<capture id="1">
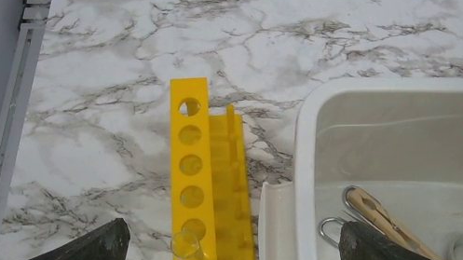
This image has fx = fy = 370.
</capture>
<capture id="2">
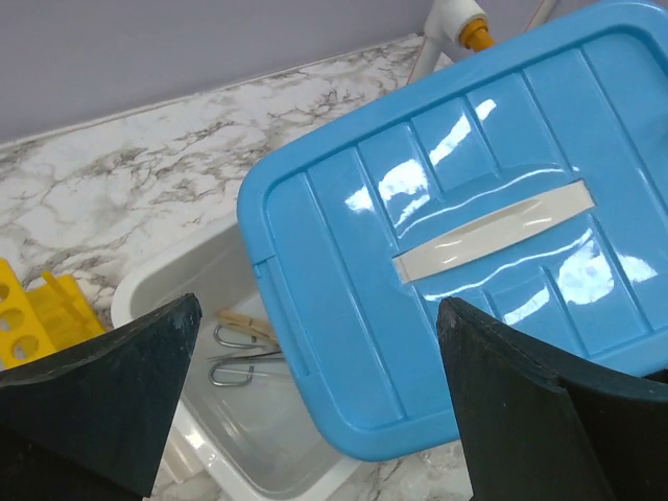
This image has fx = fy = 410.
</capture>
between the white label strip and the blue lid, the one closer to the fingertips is the white label strip.
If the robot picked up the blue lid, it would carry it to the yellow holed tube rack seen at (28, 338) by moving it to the left in the frame.
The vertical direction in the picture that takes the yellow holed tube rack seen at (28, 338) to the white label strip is up.
